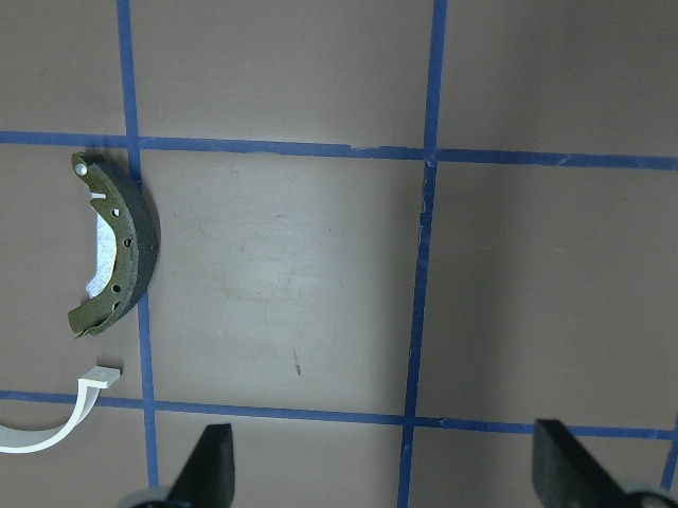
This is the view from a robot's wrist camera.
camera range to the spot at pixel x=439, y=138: 38.4 cm
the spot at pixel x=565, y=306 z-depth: 41.3 cm
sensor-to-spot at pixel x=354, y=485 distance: 46.7 cm
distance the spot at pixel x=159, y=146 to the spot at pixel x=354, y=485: 35.3 cm
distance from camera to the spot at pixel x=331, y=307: 42.4 cm
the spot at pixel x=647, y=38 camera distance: 35.9 cm
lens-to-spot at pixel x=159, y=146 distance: 39.7 cm
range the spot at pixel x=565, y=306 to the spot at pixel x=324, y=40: 29.0 cm
